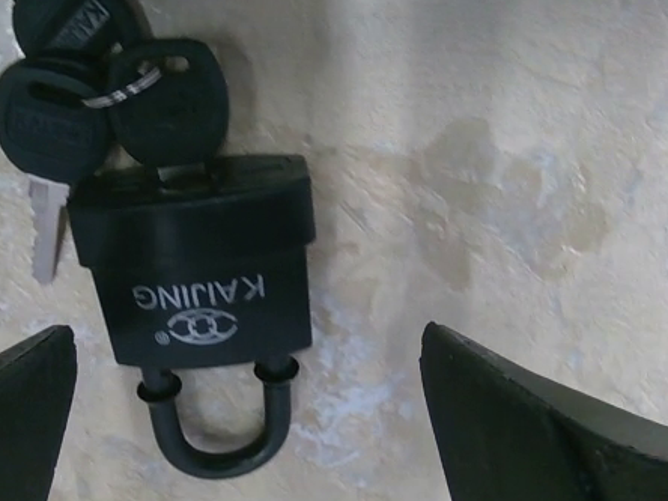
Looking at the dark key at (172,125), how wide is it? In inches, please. I'd put it at 1.0 in.
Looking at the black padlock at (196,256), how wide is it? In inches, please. I'd put it at 2.0 in.
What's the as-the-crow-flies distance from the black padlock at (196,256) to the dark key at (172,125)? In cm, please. I'd say 3.0 cm.
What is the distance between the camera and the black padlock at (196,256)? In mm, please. It's roughly 135 mm from the lens.
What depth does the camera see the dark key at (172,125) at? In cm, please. 13.1 cm.
